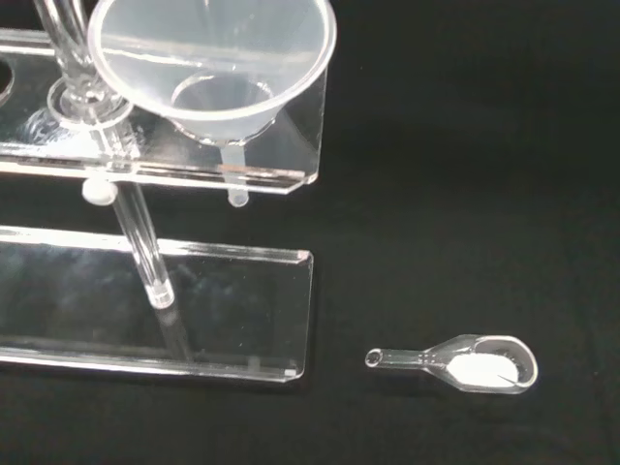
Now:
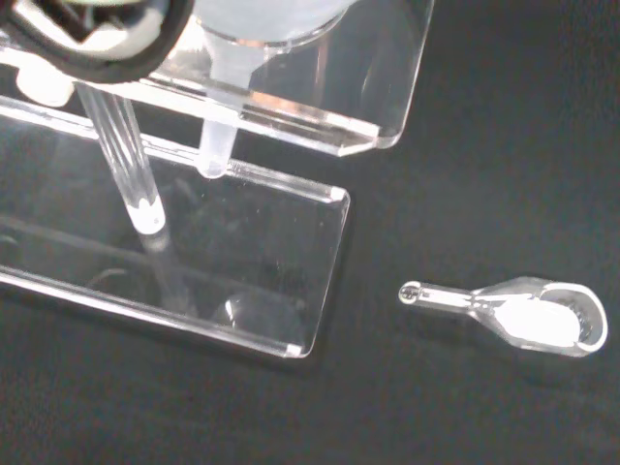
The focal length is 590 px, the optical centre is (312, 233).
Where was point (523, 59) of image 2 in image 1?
[444, 167]
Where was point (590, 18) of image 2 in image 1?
[494, 129]
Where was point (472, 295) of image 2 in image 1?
[423, 354]
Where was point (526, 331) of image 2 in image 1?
[473, 379]
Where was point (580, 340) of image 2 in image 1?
[518, 380]
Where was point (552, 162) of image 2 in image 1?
[478, 243]
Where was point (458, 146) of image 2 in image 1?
[401, 239]
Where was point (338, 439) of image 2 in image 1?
out of view
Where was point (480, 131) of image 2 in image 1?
[416, 226]
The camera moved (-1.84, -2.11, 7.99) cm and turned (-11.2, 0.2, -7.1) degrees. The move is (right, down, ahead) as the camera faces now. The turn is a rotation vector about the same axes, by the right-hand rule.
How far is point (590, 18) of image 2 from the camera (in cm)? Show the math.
In image 1: (494, 129)
Lens distortion: small
With the camera's turn undone = (494, 129) rotated by (11.2, -0.2, 7.1) degrees = (521, 30)
Parallax in x = 521 - 590 = -69 px
Pixels from centre = 521 - 312 = 209 px
Depth = (focal length · move right - pixels from centre · move ahead) / parallax = (590 · (-1.84) - 209 · 7.99) / (-69) = (-1085.6 - 1669.91) / (-69) = -2755.51 / (-69) = 39.9 cm
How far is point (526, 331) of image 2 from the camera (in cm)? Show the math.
In image 1: (473, 379)
Lens distortion: small
With the camera's turn undone = (473, 379) rotated by (11.2, -0.2, 7.1) degrees = (454, 279)
Parallax in x = 454 - 526 = -72 px
Pixels from centre = 454 - 312 = 142 px
Depth = (focal length · move right - pixels from centre · move ahead) / parallax = (590 · (-1.84) - 142 · 7.99) / (-72) = (-1085.6 - 1134.58) / (-72) = -2220.18 / (-72) = 30.8 cm
